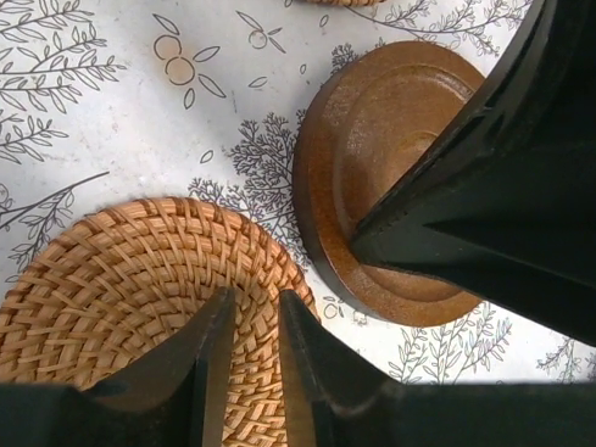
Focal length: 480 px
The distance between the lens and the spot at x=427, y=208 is 12.7 centimeters.
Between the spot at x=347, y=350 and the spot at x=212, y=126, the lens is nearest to the spot at x=347, y=350.
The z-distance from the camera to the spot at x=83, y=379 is 12.8 centimeters.
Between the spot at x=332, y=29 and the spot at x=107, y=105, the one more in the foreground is the spot at x=107, y=105.
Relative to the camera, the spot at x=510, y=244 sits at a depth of 12.1 centimeters.
